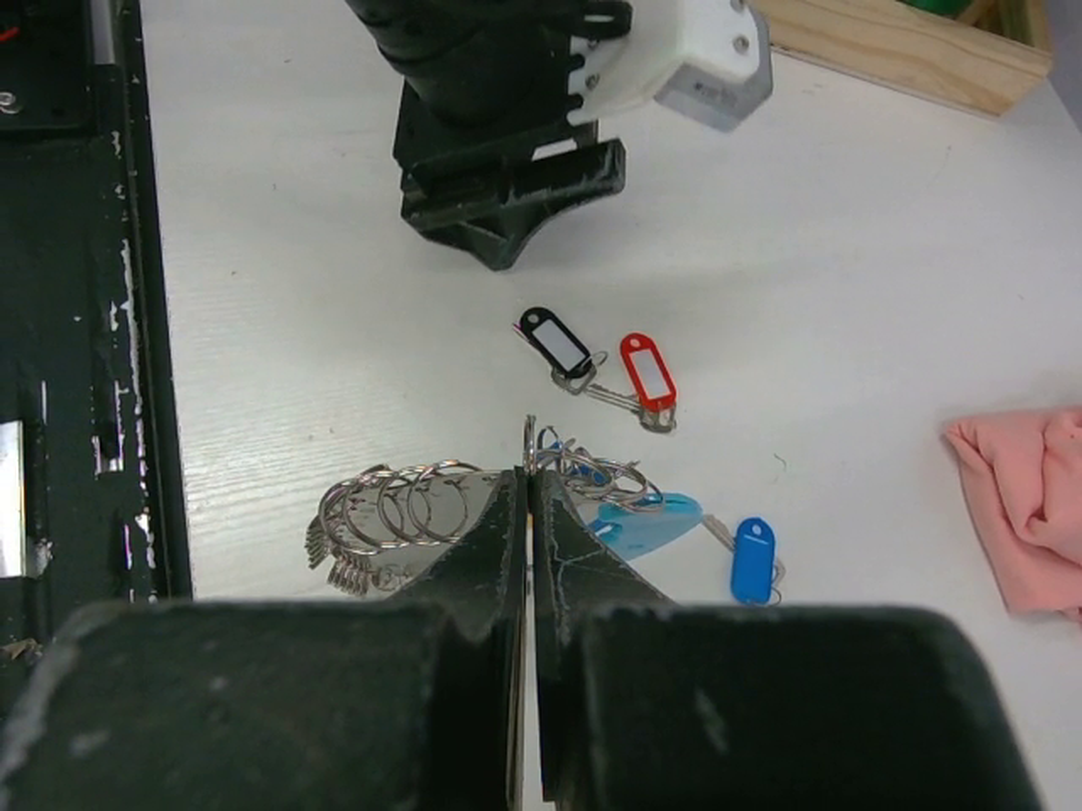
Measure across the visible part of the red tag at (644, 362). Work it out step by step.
True size ≈ 4.9 cm
Edge pixels: (633, 332), (664, 411)
Apparent size = √((664 - 633)² + (411 - 332)²) = 85 px
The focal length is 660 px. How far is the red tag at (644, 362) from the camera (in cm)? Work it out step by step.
Distance = focal length · true size / apparent size = 660 · 4.9 / 85 = 38.0 cm
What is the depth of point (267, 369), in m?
0.327
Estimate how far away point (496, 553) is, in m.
0.096
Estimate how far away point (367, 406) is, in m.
0.331
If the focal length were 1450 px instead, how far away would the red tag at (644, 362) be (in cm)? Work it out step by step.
Distance = focal length · true size / apparent size = 1450 · 4.9 / 85 = 83.6 cm
